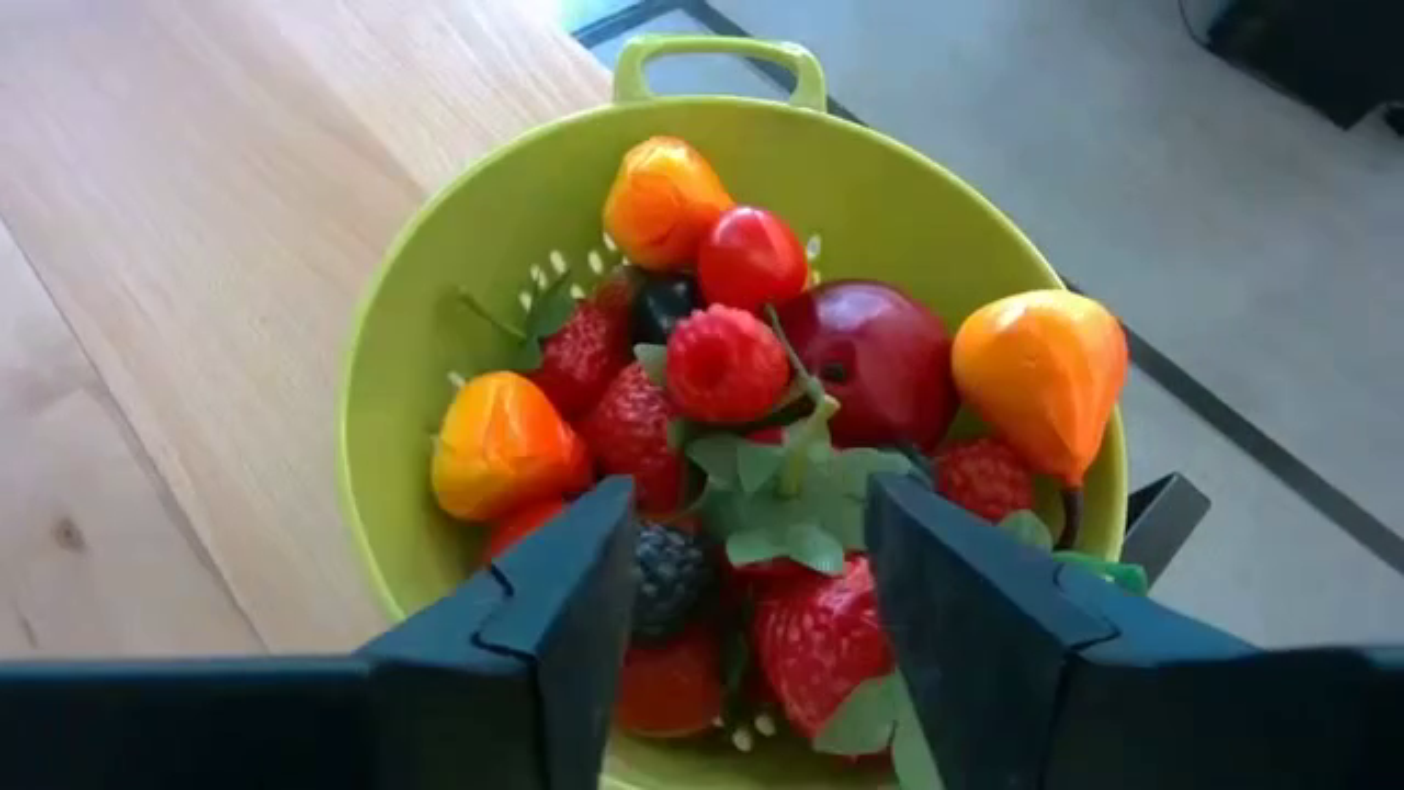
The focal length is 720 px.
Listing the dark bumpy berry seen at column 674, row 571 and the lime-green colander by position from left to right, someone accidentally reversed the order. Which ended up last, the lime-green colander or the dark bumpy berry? the dark bumpy berry
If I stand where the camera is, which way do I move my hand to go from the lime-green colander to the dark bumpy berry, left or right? left
